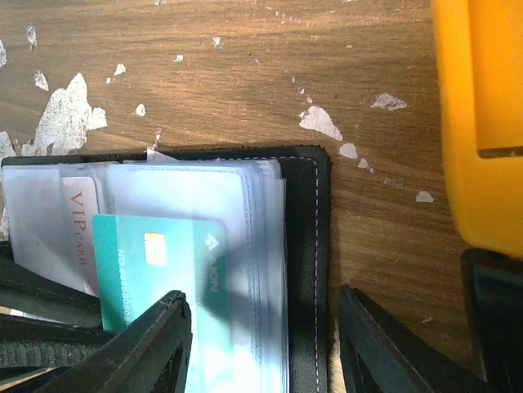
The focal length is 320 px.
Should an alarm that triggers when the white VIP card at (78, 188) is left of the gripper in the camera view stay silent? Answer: no
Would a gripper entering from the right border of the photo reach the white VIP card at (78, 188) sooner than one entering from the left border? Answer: no
